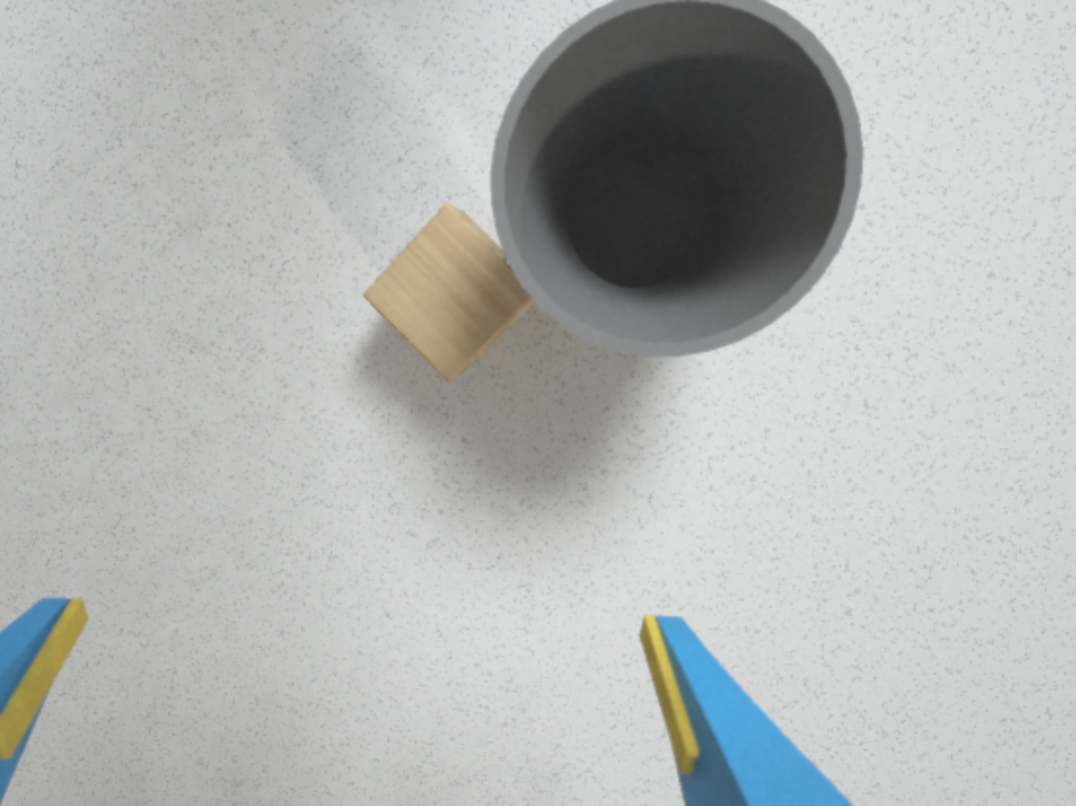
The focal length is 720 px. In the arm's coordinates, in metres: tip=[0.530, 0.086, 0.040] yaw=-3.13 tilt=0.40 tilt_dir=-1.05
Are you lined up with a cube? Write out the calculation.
Cube: pixel (448, 292)
Where the gripper would land: (476, 450)
Offset right in the image ~ -0.005 m
Offset up in the image ~ 0.056 m
Image right, in the arm's axes = (cos(yaw), sin(yaw)) = (cos(-3.13), sin(-3.13)) = (-1.000, -0.012)
Image up, in the arm's axes = (-sin(yaw), cos(yaw)) = (0.012, -1.000)
Move = offset right * image right + offset up * image up = -0.005 * (-1.000, -0.012) + 0.056 * (0.012, -1.000) = (0.006, -0.056) m
Target = tip + move = (0.530, 0.086) + (0.006, -0.056) = (0.536, 0.030) m
Length of the move = sqrt(0.006**2 + (-0.056)**2) = 0.056 m
Lined up (within 0.02 m)? 0.056 >= 0.02, so no
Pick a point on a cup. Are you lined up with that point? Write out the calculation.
Cup: pixel (675, 171)
Where the gripper would land: (476, 450)
Offset right in the image ~ 0.060 m
Offset up in the image ~ 0.097 m
Image right, in the arm's axes = (cos(yaw), sin(yaw)) = (cos(-3.13), sin(-3.13)) = (-1.000, -0.012)
Image up, in the arm's axes = (-sin(yaw), cos(yaw)) = (0.012, -1.000)
Move = offset right * image right + offset up * image up = 0.060 * (-1.000, -0.012) + 0.097 * (0.012, -1.000) = (-0.059, -0.098) m
Target = tip + move = (0.530, 0.086) + (-0.059, -0.098) = (0.471, -0.012) m
Length of the move = sqrt((-0.059)**2 + (-0.098)**2) = 0.114 m
Lined up (within 0.02 m)? 0.114 >= 0.02, so no
